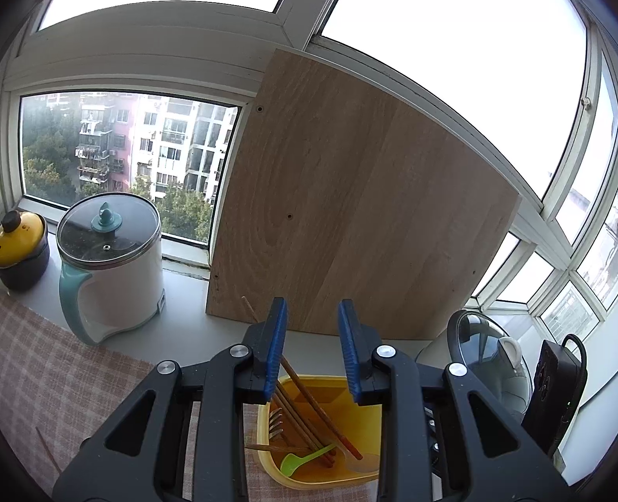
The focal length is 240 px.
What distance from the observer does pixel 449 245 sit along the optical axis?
0.39 m

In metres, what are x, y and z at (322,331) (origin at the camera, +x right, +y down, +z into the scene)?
(0.024, 0.150, 0.434)

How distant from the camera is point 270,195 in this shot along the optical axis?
0.983ft

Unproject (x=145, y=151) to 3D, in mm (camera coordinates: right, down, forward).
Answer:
(-294, -176, 334)

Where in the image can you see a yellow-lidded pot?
(19, 251)

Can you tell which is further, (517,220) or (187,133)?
(517,220)

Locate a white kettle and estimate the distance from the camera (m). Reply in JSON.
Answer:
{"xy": [110, 267], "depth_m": 0.206}

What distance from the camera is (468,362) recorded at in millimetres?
339

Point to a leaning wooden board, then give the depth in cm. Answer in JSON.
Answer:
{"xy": [349, 216], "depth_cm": 33.0}

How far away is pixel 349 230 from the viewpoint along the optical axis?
34.1 centimetres

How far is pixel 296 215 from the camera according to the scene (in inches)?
12.51

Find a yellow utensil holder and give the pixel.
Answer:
[349, 480]

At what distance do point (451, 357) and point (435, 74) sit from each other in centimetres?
49.0

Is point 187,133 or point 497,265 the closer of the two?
point 187,133

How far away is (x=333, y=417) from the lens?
0.898ft

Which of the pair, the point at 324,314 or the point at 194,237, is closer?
the point at 324,314

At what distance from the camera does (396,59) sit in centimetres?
29.5

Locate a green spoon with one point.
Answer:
(302, 459)

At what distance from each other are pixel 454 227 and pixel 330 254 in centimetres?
22.8

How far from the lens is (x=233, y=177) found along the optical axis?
0.28 meters

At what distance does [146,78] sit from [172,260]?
0.34m

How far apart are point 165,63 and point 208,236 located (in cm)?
33.4
